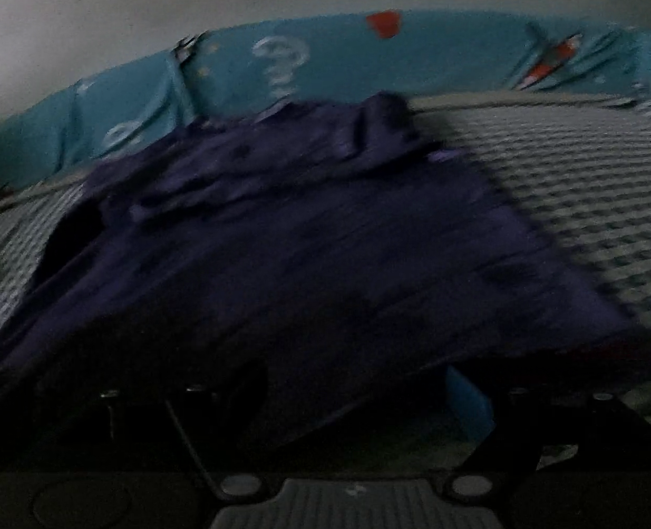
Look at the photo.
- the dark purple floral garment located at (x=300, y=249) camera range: 11.6 inches
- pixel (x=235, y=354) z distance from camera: 8.6 inches
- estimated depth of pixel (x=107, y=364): 8.7 inches
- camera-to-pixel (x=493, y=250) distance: 9.9 inches
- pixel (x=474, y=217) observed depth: 11.5 inches
